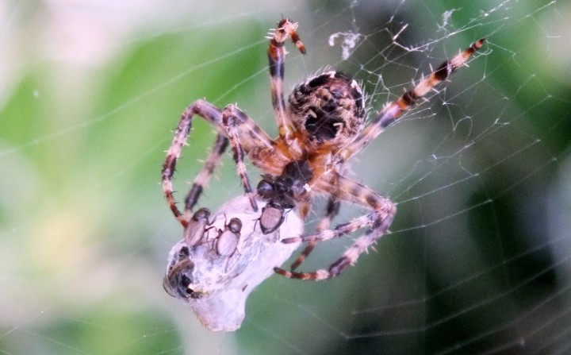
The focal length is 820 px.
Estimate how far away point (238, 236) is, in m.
0.056
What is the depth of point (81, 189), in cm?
6.3
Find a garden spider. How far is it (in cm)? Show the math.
Pixel: (303, 152)
Endpoints: (170, 202), (484, 40)
Span in pixels = sqrt((484 - 170)^2 + (202 - 40)^2) = 353 px
Actual span: about 2.9 cm
Distance from the camera = focal length * actual span / span in pixels = 820 * 2.9 / 353 = 6.7 cm
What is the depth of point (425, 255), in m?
0.076
